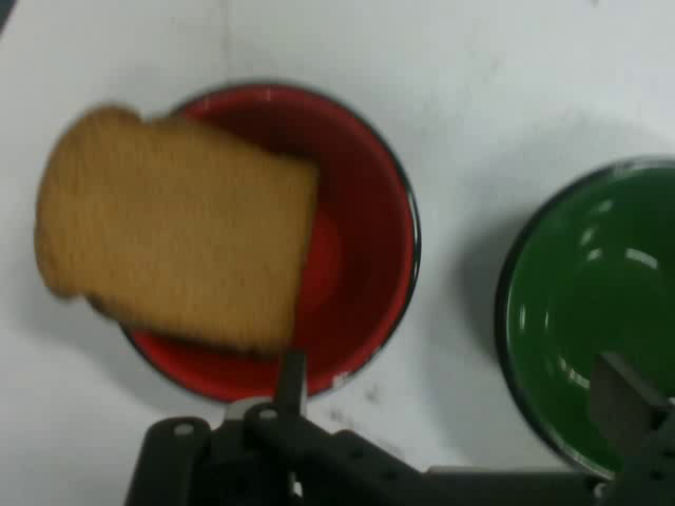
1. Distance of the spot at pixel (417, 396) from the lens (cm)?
34.8 cm.
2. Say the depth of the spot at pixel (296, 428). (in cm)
12.1 cm.
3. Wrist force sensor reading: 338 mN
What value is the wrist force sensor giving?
338 mN
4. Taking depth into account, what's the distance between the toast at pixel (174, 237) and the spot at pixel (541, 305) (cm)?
19.2 cm.
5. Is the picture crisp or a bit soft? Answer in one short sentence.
The picture is a bit soft and blurry.
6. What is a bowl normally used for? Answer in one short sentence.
A bowl is normally used for holding or serving food.
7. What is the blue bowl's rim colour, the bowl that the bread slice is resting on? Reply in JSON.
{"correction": "The bowl under the bread slice is red, not blue.", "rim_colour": "black"}
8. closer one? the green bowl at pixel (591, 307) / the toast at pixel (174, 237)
The toast.
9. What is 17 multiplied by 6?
It is 102.
